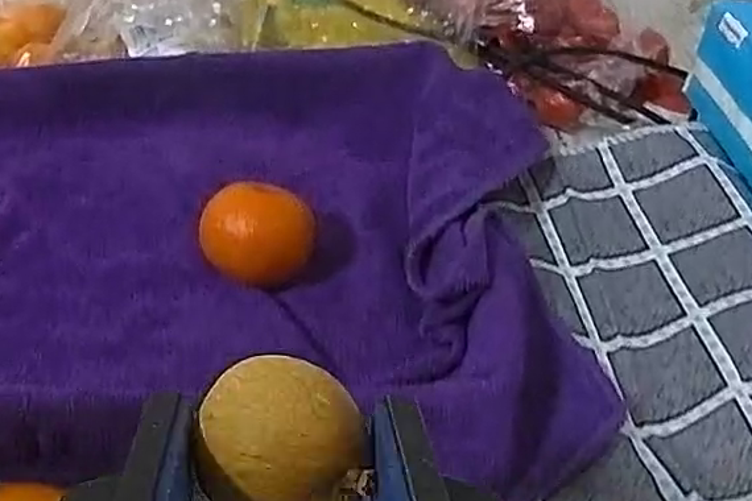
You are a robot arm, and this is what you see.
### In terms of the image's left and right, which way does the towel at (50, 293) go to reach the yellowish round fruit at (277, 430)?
right

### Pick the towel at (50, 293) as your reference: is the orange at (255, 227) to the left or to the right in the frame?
right

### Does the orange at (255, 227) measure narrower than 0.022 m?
no

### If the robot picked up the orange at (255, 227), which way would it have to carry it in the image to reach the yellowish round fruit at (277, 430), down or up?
down

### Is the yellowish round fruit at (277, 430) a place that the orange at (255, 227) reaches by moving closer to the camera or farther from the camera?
closer

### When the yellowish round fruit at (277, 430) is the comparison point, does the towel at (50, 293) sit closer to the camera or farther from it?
farther

